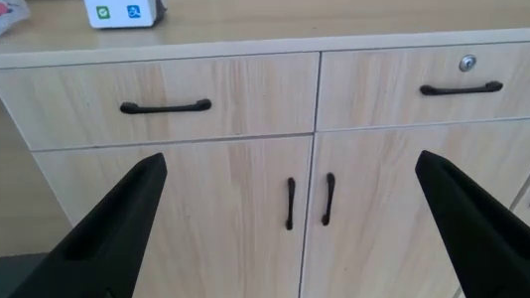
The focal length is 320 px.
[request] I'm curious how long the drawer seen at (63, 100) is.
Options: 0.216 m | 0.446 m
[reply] 0.446 m
